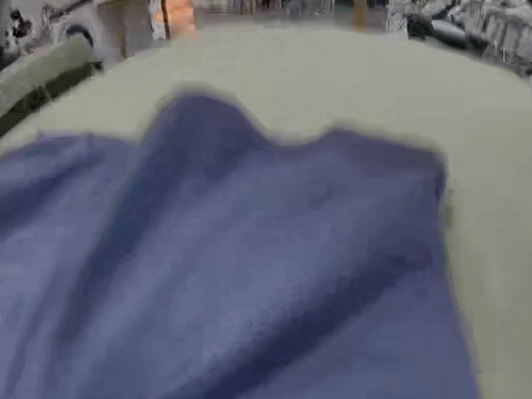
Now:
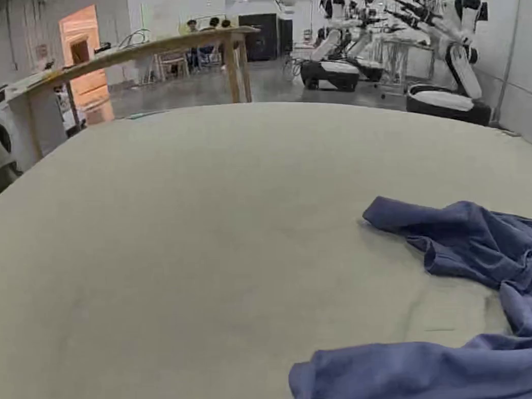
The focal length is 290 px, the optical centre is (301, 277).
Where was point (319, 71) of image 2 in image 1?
[429, 28]
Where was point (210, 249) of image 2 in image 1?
[526, 174]
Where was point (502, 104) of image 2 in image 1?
out of view
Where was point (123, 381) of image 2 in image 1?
out of view
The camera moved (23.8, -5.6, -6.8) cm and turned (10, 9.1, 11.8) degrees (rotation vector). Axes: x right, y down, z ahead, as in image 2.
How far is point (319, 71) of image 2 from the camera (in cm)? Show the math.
Match in image 1: (429, 28)
Lens distortion: too large to triangulate
Depth ≈ 285.8 cm
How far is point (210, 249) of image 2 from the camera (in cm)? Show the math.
Match in image 1: (526, 174)
Lens distortion: too large to triangulate
Depth ≈ 30.1 cm
